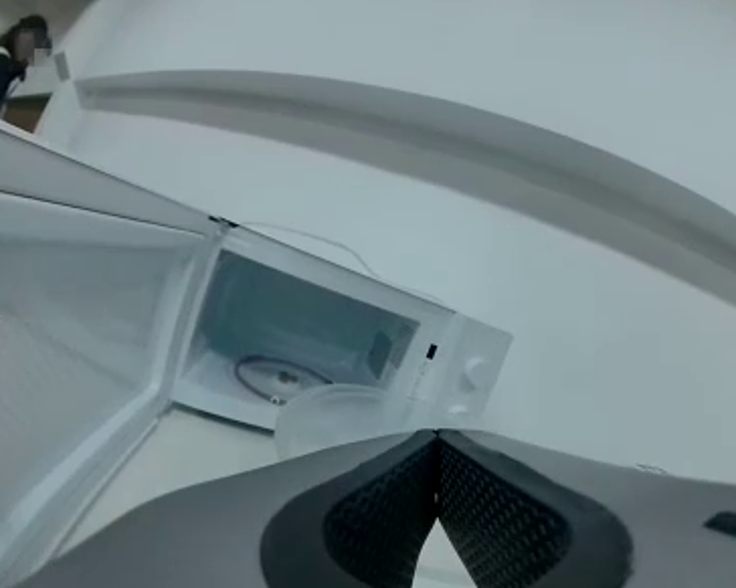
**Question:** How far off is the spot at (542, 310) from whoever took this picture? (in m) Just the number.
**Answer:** 0.660

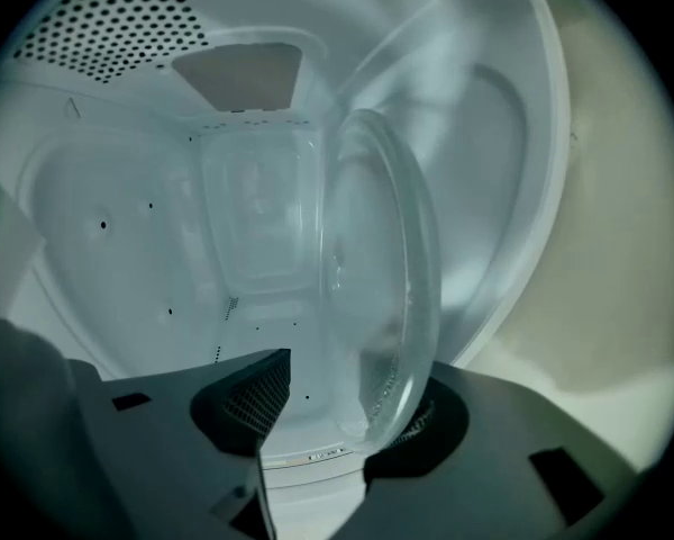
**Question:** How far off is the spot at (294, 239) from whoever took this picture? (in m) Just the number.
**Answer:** 0.273

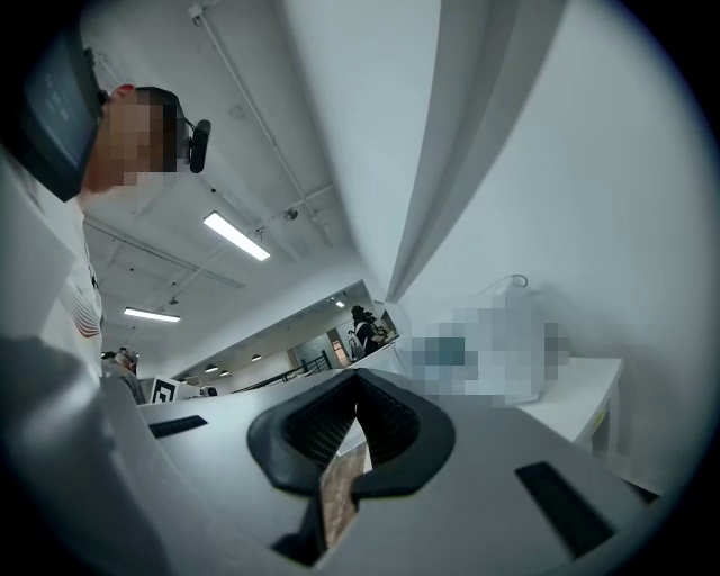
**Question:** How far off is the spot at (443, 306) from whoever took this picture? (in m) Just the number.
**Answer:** 1.211

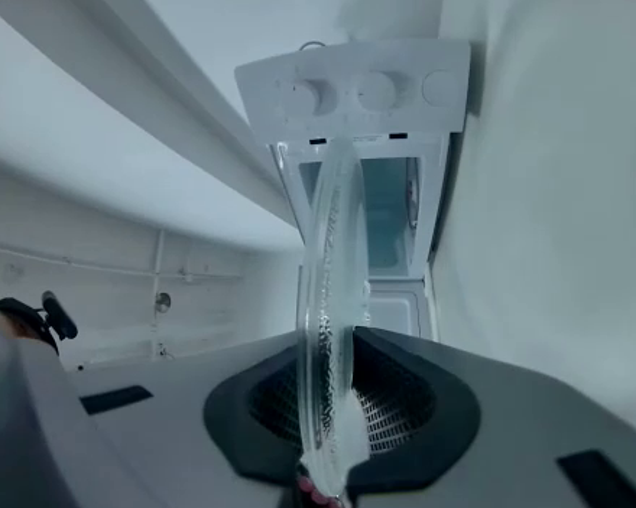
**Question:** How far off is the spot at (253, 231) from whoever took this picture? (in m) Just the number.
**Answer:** 1.808

